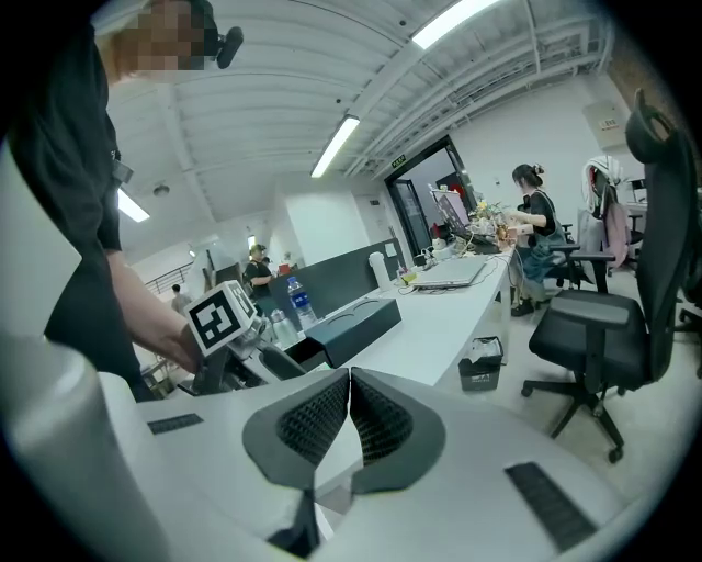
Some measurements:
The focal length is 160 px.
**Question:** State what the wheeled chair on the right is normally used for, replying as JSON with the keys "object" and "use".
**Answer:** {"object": "office chair", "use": "sitting on while working at a desk"}

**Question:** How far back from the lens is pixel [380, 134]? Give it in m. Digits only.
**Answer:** 2.14

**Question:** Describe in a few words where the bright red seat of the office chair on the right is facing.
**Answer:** That chair's seat is black, not red.

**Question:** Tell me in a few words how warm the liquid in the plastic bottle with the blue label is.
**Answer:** Can't tell its temperature from a photo.

